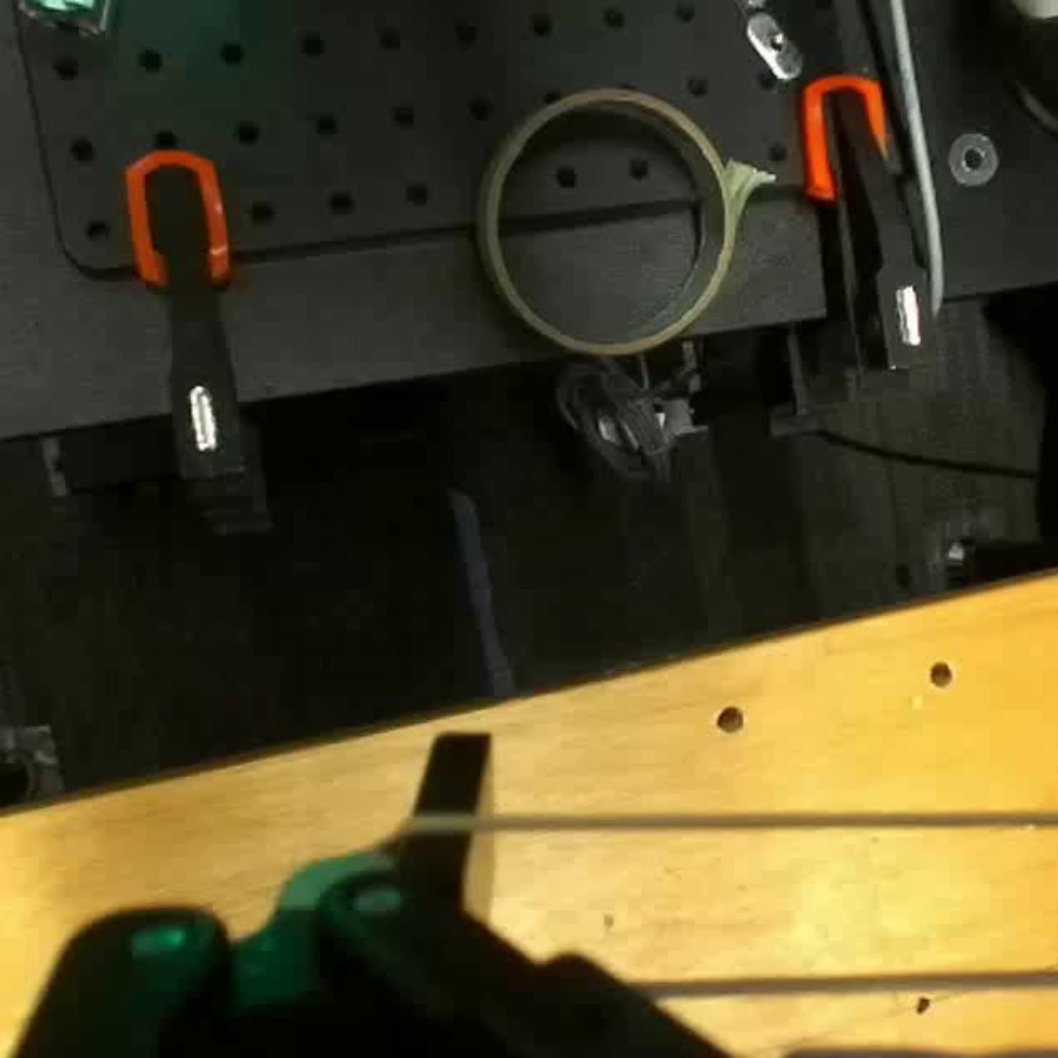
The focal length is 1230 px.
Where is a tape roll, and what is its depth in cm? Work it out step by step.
Position in the image: (725, 181)
Endpoints: (533, 327), (684, 114)
Size in pixels = sqrt((684 - 533)^2 + (327 - 114)^2) = 261 px
Actual size ≈ 9.3 cm
Distance from the camera = focal length * actual size / size in pixels = 1230 * 9.3 / 261 = 43.8 cm
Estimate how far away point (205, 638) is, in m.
1.173
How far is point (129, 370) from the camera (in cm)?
43.4
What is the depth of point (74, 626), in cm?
115.3
